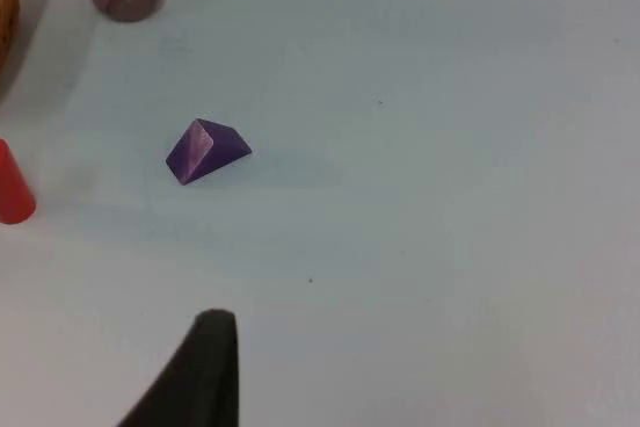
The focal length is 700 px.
If you kept only the pixel columns with index below width / 2, would the triangular block @ 206,151 still be visible? yes
To hold on to the triangular block @ 206,151 for as long as possible while panning, which way should the camera go, left or right? left
